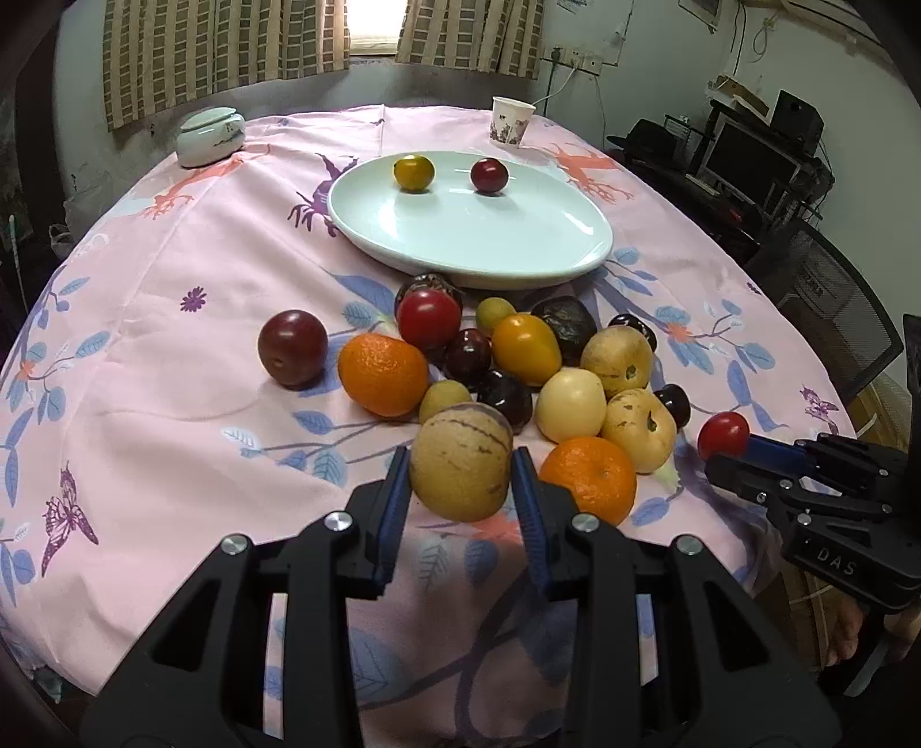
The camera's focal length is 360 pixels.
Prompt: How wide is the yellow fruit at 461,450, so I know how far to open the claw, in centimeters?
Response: 3.1 centimeters

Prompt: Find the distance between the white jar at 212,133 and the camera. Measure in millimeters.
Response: 376 millimeters

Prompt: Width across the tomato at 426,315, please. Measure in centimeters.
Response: 3.3 centimeters

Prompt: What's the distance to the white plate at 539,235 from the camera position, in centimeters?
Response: 31.0 centimeters

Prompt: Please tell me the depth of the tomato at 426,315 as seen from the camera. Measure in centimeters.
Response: 17.5 centimeters

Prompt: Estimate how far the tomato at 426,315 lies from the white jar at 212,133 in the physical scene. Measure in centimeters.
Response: 56.3 centimeters

